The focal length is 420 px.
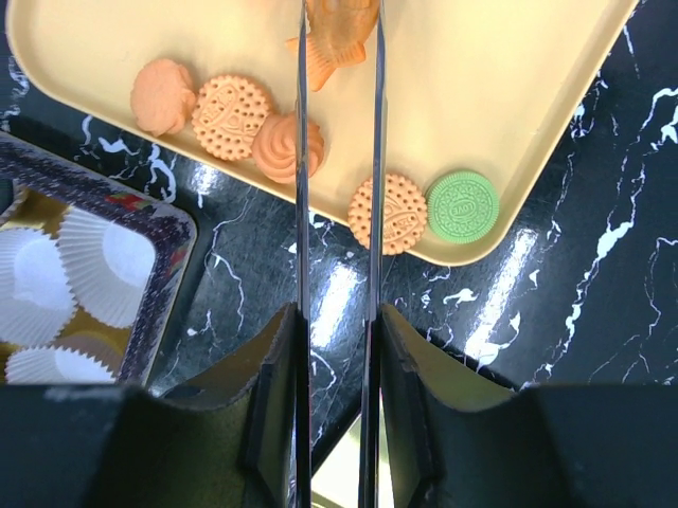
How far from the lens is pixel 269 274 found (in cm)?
27.9

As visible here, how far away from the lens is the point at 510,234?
267 mm

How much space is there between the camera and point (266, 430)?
0.069 m

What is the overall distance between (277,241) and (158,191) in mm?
82

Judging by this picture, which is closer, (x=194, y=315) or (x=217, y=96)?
(x=217, y=96)

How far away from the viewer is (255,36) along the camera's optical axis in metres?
0.233

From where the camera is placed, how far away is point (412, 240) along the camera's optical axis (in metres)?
0.244

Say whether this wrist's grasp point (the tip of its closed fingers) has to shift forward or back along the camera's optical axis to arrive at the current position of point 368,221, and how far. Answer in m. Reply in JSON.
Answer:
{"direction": "forward", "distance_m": 0.090}

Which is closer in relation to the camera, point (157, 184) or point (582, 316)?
point (157, 184)

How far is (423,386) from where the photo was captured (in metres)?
0.075

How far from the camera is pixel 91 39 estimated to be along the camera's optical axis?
235 mm

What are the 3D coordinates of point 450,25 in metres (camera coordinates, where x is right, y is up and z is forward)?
(0.060, 0.130, 0.229)

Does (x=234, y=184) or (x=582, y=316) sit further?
(x=582, y=316)

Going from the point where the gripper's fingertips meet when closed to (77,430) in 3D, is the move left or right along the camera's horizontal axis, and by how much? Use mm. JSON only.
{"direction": "left", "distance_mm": 19}

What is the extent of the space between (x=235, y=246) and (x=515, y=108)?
0.630ft

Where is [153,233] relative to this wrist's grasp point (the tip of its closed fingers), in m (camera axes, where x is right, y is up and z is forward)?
(-0.099, 0.033, 0.071)

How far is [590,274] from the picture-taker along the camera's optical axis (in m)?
0.274

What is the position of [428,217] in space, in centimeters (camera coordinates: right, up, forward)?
(5.2, 2.5, 25.3)

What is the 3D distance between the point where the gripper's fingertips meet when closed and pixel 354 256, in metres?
0.127

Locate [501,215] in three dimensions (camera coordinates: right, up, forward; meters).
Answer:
(0.097, 0.027, 0.254)

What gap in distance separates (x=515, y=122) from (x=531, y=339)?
0.483ft

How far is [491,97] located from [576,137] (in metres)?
0.059

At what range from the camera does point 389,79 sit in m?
0.238

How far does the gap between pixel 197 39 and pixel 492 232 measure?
0.207 meters

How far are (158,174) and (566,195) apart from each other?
25.7 centimetres

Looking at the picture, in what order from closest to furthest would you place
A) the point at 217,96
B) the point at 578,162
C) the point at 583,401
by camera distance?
1. the point at 583,401
2. the point at 217,96
3. the point at 578,162

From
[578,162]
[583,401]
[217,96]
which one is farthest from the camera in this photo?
[578,162]
